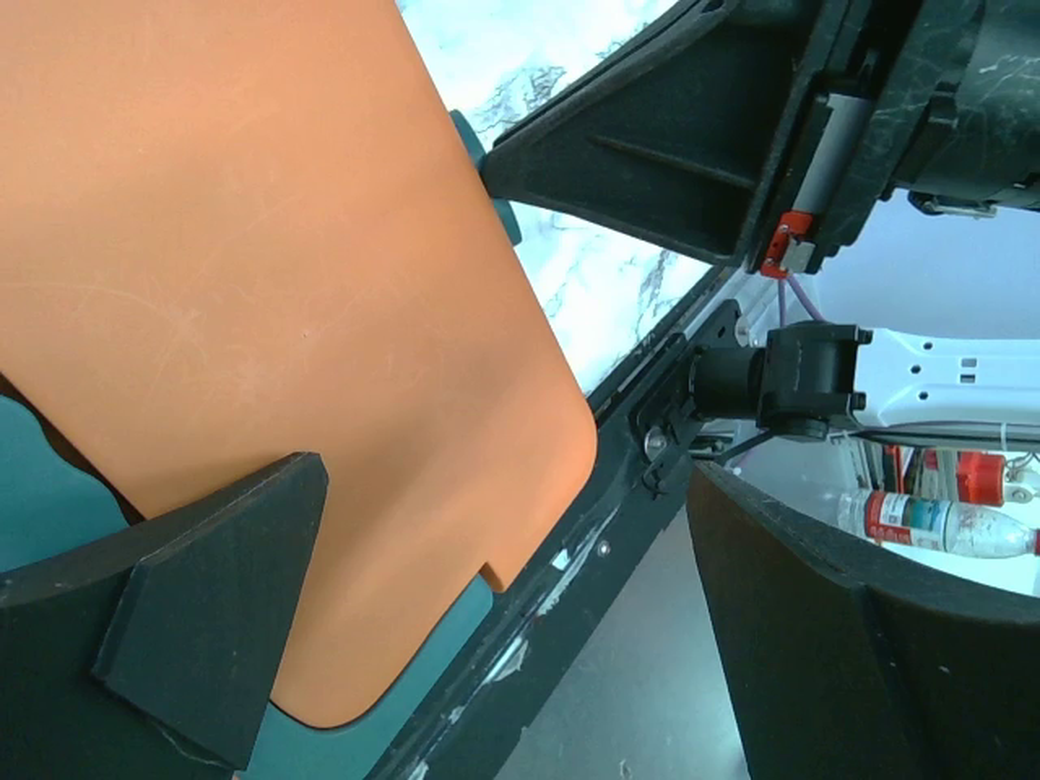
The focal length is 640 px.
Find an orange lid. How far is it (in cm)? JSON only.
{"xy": [277, 307], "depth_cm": 14.2}
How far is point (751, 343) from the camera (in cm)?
64.5
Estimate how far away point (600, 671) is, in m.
0.489
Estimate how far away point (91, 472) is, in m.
0.121
